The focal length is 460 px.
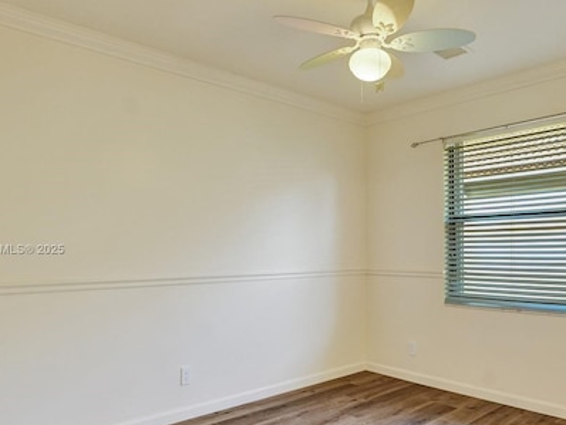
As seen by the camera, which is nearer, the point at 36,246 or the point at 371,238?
the point at 36,246

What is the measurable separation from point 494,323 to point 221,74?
2836mm

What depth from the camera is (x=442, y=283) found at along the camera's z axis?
3813 millimetres

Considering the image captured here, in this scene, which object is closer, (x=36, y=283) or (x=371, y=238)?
(x=36, y=283)

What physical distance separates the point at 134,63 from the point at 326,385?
2901 millimetres

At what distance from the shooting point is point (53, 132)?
2.92 m

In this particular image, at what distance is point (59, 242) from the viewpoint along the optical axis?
114 inches

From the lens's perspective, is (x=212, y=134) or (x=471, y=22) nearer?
(x=471, y=22)

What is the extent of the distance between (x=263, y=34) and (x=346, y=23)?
1.73ft

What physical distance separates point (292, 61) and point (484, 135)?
5.28ft

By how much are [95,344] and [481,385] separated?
284 centimetres

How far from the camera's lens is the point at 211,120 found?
11.7 ft

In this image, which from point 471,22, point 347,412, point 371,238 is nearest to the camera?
point 471,22

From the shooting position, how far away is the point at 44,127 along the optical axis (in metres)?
2.90

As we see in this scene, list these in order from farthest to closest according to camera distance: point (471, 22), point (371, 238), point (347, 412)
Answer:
point (371, 238) → point (347, 412) → point (471, 22)

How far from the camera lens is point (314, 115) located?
4.21m

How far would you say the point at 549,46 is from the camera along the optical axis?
9.55 ft

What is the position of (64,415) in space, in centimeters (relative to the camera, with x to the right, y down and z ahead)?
(-128, 121, 281)

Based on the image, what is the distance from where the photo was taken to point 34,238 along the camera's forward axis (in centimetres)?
282

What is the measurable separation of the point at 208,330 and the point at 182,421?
643 mm

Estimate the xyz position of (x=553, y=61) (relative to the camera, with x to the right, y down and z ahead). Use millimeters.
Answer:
(1908, -1058, 3140)

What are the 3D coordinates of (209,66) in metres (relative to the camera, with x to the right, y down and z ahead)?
(-0.51, -1.04, 3.51)

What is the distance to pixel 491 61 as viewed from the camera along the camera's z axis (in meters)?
3.19
